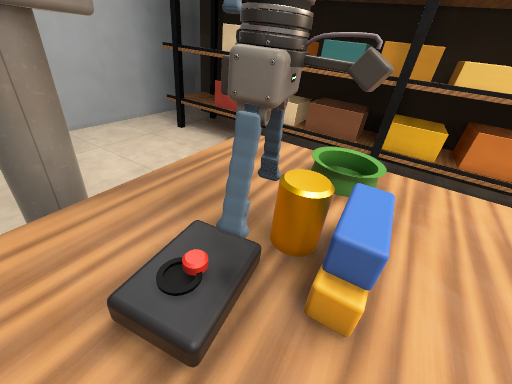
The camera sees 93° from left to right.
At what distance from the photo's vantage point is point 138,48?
295.9 cm

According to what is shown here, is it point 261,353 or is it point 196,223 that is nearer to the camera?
point 261,353

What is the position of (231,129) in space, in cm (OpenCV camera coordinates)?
(-32.5, -82.8, 324.8)

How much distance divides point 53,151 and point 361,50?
2.19m

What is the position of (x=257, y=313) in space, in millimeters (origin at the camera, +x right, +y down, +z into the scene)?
(2, 127, 257)

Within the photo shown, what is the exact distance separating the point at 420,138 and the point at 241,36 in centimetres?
226.1

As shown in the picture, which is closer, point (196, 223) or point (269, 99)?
point (269, 99)

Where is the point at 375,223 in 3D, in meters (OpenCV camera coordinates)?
(0.119, 0.031, 0.245)

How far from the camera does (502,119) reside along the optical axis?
2.10m

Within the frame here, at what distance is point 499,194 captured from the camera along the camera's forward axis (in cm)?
241.2

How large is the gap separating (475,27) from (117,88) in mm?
3528

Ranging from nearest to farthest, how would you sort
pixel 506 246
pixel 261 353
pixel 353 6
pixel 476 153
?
1. pixel 261 353
2. pixel 506 246
3. pixel 476 153
4. pixel 353 6

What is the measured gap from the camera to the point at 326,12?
241.4 cm

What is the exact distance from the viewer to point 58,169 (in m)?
0.59

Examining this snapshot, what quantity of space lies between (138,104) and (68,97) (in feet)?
2.69

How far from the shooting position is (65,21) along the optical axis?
2281mm

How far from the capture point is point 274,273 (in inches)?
11.97

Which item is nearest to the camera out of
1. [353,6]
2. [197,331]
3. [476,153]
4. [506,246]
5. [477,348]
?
[197,331]

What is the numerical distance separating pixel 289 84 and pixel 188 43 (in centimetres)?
405.3

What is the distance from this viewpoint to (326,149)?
56.9 centimetres

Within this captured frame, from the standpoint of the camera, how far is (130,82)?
9.897 ft

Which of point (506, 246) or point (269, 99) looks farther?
point (506, 246)

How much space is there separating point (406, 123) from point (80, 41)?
317.0 centimetres
